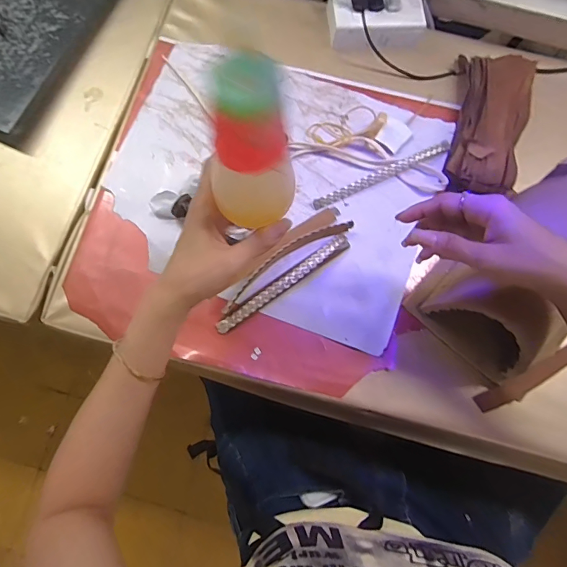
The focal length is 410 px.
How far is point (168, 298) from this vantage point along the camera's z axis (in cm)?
33.2

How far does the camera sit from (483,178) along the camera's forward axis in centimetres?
46.5

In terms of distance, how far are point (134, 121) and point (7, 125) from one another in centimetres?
14.7

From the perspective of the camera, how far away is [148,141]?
20.32 inches

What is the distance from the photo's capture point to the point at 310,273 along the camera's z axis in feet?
1.515

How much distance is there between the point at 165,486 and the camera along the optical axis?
3.532ft

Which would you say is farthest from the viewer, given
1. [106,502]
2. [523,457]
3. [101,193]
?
[101,193]

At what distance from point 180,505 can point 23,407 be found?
1.654 ft

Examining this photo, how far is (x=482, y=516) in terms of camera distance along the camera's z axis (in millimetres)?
537

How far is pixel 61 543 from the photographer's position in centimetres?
28.6

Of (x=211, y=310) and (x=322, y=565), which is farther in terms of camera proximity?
(x=211, y=310)

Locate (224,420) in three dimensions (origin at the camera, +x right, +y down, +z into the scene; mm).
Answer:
(-86, 201, 594)

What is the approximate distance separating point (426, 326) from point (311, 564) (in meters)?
0.281

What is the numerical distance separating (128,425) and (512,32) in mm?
698

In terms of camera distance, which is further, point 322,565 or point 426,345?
point 426,345

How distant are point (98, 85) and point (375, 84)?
1.226ft

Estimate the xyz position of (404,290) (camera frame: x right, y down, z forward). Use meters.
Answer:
(0.142, 0.008, 0.479)

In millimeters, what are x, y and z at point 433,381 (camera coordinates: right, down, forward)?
(169, 111, 458)

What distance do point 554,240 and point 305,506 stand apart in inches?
14.90

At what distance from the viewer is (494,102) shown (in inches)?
19.03

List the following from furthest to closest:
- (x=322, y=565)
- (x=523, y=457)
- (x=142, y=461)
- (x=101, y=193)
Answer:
1. (x=142, y=461)
2. (x=101, y=193)
3. (x=523, y=457)
4. (x=322, y=565)

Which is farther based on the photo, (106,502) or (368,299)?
(368,299)

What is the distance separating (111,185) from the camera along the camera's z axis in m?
0.500
